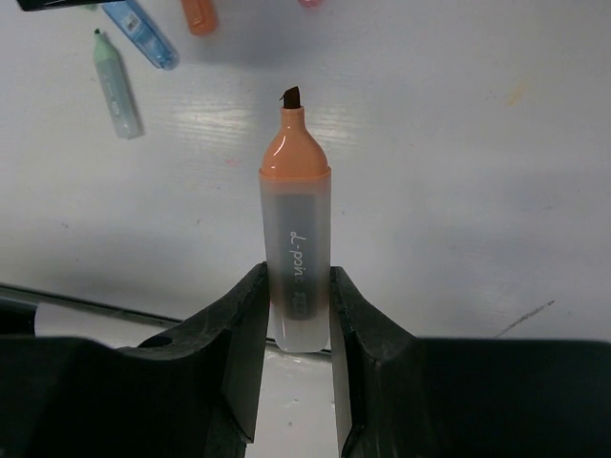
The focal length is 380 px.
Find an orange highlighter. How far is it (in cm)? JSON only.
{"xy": [296, 172], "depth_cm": 11.5}
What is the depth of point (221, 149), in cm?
35.6
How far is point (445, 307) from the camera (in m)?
0.336
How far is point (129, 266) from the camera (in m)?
0.402
